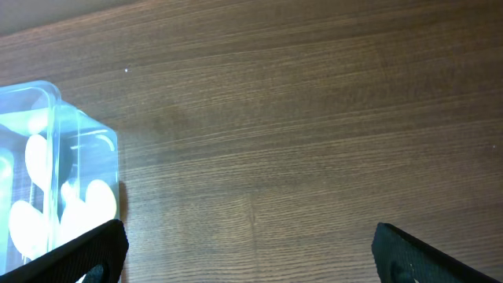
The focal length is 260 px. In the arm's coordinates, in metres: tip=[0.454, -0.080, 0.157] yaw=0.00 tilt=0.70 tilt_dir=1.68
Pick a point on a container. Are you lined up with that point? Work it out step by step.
Container: at (58, 145)
Going straight down, the gripper lands at: (265, 219)
Gap right in the picture ≈ -0.163 m
Gap up in the picture ≈ 0.057 m
Picture right, in the arm's axes = (cos(yaw), sin(yaw)) = (cos(0.00), sin(0.00)) = (1.000, 0.000)
Picture up, in the arm's axes = (-sin(yaw), cos(yaw)) = (0.000, 1.000)
Move = gap right × picture right + gap up × picture up = -0.163 × (1.000, 0.000) + 0.057 × (0.000, 1.000) = (-0.163, 0.057) m
Goal = tip + move = (0.454, -0.080) + (-0.163, 0.057) = (0.291, -0.023) m
Distance to move = √((-0.163)² + 0.057²) = 0.173 m
Lined up (within 0.02 m)? 0.173 ≥ 0.02, so no
